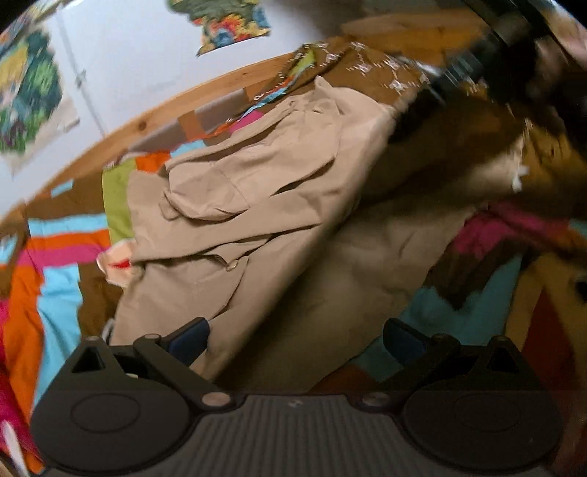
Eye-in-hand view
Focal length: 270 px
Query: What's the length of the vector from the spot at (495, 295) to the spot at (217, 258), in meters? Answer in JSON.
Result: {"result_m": 0.267}
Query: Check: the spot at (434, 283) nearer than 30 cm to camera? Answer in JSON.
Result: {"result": true}
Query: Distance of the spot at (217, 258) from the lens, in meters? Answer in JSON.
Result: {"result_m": 0.295}
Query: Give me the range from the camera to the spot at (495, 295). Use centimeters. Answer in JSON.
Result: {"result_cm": 13.4}
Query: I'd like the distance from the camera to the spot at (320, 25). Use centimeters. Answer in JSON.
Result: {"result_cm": 66.0}
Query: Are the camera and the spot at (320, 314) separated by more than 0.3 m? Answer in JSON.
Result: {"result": false}
